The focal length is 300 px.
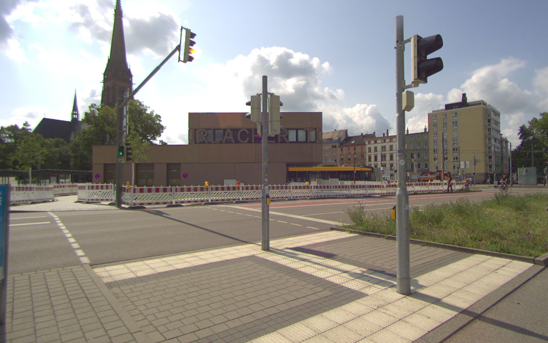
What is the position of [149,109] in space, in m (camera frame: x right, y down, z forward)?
(-32.29, -15.61, 80.04)

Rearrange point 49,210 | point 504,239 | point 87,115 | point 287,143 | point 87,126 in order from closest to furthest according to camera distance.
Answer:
point 504,239
point 49,210
point 287,143
point 87,115
point 87,126

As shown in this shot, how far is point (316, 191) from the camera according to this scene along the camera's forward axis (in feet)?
93.7

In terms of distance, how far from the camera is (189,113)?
96.3 ft

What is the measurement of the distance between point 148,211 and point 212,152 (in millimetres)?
17585

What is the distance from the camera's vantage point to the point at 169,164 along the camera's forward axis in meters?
29.6

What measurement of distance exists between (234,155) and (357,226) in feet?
72.8

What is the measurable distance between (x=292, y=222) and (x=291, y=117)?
20.5 m

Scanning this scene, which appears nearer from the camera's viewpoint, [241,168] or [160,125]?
[241,168]

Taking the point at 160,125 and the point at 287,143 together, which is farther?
the point at 160,125

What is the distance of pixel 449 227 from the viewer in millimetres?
7329

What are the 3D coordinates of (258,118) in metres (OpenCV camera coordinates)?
(-0.34, -1.09, 6.52)

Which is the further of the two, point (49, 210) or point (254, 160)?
point (254, 160)

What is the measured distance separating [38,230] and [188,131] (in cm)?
2192

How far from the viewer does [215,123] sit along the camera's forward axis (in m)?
29.3

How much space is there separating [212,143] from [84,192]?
42.4 feet

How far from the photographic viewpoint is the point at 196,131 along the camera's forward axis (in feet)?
96.2

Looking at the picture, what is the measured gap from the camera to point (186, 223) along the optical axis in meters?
9.48

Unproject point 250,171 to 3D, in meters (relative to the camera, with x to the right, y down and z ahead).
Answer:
(-2.21, 0.01, 29.18)

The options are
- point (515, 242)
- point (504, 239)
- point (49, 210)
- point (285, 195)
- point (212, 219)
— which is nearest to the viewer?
point (504, 239)

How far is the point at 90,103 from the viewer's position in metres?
75.2

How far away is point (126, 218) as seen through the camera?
10.3 m

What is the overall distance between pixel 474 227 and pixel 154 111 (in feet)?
258
